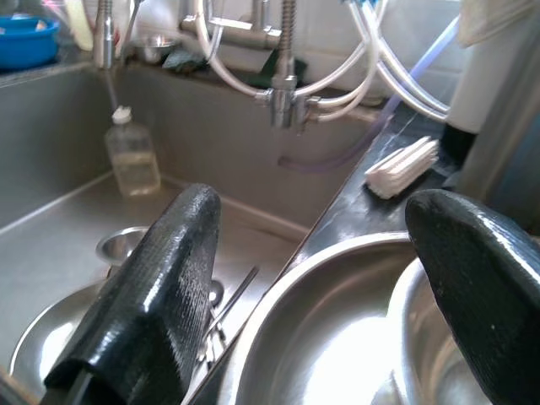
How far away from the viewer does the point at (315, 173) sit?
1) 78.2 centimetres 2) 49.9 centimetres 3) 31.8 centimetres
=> 2)
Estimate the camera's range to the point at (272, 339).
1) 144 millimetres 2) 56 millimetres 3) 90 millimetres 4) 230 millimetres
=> 1)
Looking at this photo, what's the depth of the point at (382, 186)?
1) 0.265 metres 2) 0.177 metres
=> 1)
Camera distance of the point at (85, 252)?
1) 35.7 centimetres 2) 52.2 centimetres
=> 2)
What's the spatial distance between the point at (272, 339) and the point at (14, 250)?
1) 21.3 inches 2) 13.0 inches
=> 1)
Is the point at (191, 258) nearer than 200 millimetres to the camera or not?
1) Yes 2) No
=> 1)
